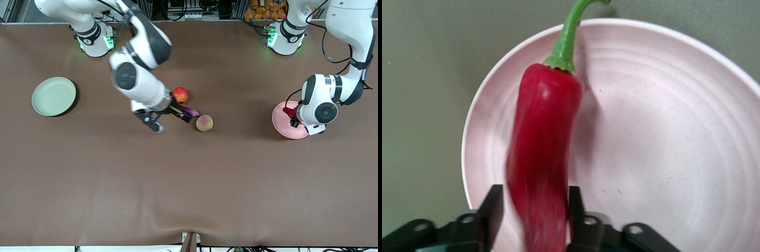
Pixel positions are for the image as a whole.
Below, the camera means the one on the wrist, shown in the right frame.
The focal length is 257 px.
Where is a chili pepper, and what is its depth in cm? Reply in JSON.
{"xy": [543, 169], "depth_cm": 11.7}
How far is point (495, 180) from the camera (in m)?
0.196
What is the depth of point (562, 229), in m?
0.127
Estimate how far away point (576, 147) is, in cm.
17.4
